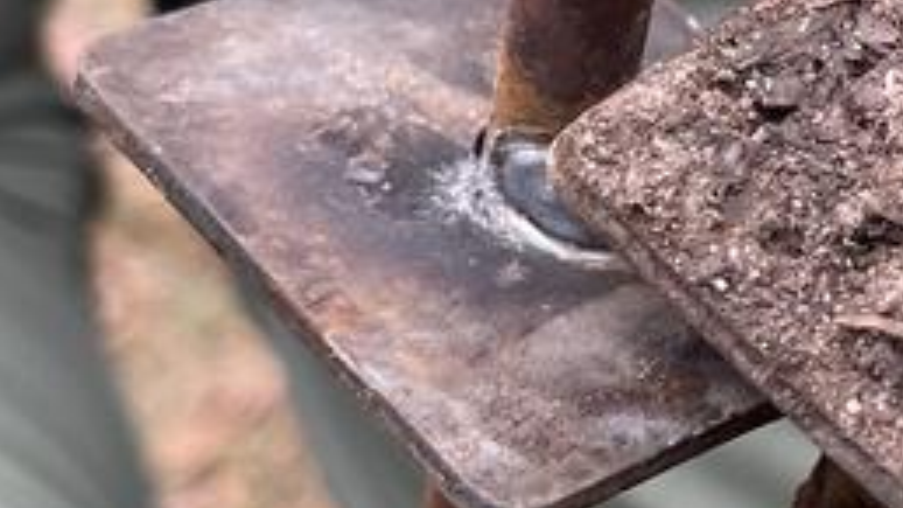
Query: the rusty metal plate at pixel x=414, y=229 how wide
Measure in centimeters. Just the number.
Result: 6.3
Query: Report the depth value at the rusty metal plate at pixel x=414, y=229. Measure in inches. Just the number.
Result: 12.4
